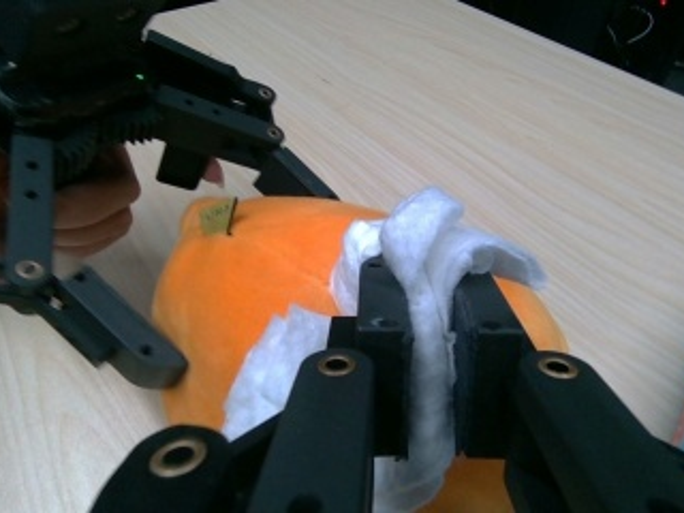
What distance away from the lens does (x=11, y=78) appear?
14.9 cm

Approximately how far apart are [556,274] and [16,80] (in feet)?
0.861

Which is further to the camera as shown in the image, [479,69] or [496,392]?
[479,69]

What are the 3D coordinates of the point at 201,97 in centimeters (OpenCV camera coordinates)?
(-5.9, -6.8, 20.1)

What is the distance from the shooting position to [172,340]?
149 millimetres

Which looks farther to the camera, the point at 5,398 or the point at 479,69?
the point at 479,69

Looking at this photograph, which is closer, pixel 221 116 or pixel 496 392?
pixel 496 392

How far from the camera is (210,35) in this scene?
1.573 ft

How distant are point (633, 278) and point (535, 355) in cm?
24.2

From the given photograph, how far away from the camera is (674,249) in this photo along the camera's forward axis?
0.915 ft

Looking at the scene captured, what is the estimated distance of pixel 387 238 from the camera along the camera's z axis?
0.297 feet

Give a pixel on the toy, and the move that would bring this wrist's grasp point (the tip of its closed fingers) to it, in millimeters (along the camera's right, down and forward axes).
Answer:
(274, 268), offset (-33, -4, 6)

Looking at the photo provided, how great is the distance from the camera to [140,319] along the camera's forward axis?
0.139 meters

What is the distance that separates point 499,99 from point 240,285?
35.5 centimetres

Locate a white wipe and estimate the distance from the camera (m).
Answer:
[424, 236], 0.088 m

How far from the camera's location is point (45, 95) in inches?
5.99

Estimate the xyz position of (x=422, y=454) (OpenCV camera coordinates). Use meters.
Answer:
(0.014, 0.035, 0.082)

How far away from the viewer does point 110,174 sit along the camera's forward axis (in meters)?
0.187

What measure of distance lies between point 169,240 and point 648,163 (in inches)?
13.69
